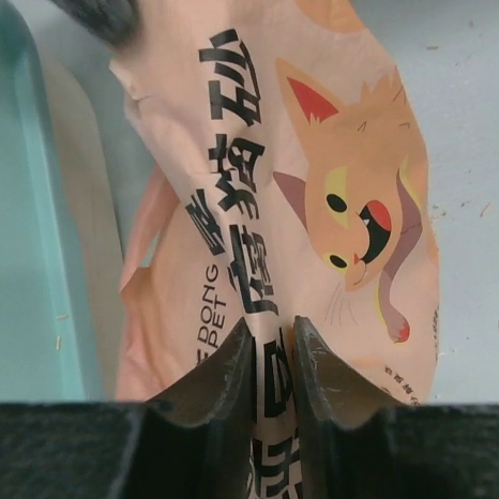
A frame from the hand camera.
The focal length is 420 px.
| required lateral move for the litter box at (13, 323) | left |
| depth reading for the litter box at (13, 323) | 22 centimetres |
